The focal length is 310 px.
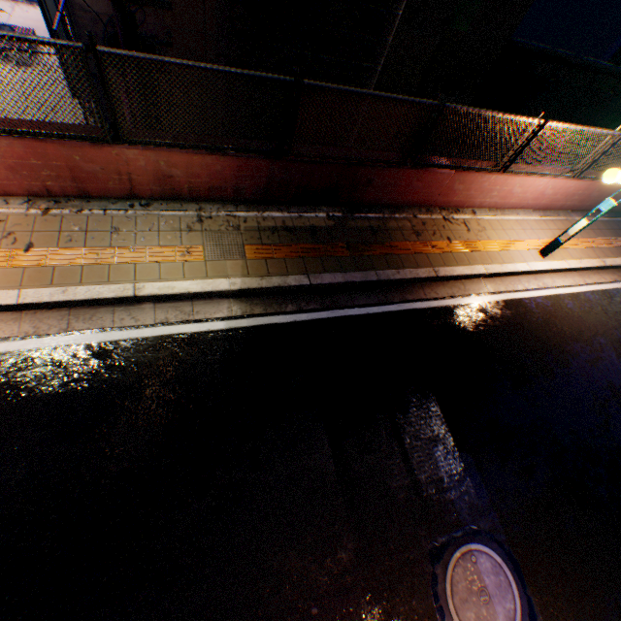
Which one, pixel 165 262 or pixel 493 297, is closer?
pixel 165 262

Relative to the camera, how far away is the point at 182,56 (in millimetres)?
12797

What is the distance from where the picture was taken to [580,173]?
7711 mm

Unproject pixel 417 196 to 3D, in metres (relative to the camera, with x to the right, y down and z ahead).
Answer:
(2.44, -2.59, 7.06)

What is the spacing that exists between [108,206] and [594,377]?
9786 mm

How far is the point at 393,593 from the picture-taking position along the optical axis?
372 centimetres

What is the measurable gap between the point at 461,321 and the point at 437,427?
7.57 feet

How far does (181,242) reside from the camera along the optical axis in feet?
17.3

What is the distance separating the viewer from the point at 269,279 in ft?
17.4

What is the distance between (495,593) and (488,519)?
31.5 inches

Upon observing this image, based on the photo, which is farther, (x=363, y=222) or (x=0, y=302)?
(x=363, y=222)

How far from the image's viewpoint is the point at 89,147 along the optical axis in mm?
4508

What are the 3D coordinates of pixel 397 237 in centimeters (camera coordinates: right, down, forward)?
(188, -158, 671)

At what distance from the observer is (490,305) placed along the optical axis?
666cm

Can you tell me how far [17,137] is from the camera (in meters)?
4.12

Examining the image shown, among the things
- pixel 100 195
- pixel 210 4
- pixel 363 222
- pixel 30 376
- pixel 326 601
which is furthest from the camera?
pixel 210 4

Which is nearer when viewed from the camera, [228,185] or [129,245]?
[129,245]

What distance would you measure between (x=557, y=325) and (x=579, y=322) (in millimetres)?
741

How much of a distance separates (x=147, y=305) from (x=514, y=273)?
7.68m

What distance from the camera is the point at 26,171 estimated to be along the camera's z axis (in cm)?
458

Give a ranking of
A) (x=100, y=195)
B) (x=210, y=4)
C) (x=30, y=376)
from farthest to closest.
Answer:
1. (x=210, y=4)
2. (x=100, y=195)
3. (x=30, y=376)

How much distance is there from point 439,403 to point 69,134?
6797 millimetres

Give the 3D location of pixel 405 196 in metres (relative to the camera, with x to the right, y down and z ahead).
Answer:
(2.12, -2.56, 6.96)
